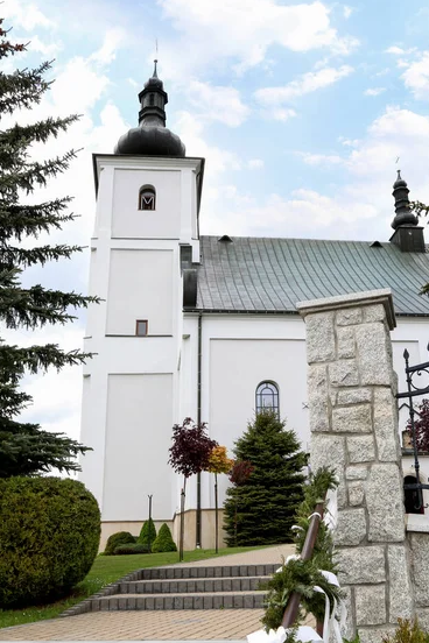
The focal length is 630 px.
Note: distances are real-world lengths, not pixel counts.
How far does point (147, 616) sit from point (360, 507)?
483 cm

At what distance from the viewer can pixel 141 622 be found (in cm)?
729

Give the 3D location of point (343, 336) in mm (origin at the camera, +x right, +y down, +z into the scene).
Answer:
(918, 104, 4506)

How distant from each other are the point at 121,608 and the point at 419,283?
18.8 metres

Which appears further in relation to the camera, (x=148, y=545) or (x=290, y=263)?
(x=290, y=263)

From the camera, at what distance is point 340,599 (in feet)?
10.8

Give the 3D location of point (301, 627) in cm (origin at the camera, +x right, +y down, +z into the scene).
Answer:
(38, 133, 275)

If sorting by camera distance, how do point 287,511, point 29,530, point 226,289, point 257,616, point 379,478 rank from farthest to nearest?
point 226,289, point 287,511, point 29,530, point 257,616, point 379,478

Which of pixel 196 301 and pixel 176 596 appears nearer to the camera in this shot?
pixel 176 596

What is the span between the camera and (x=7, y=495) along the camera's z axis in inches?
346

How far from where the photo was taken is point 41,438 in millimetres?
9769

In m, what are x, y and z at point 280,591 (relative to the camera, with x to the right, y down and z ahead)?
(0.31, 1.27, 2.97)

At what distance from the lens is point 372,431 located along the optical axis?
4275 millimetres

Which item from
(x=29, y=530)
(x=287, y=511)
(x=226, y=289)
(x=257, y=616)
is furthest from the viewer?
(x=226, y=289)

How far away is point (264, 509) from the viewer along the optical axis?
17.6 metres

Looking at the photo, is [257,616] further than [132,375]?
No

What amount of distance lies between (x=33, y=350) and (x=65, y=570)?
132 inches

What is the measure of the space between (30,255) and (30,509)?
4.26 meters

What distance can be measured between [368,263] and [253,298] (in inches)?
270

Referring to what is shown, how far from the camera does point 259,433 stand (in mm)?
18707

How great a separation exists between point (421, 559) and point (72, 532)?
5.90 metres

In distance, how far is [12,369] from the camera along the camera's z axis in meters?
10.0

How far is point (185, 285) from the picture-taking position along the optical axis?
20629 mm
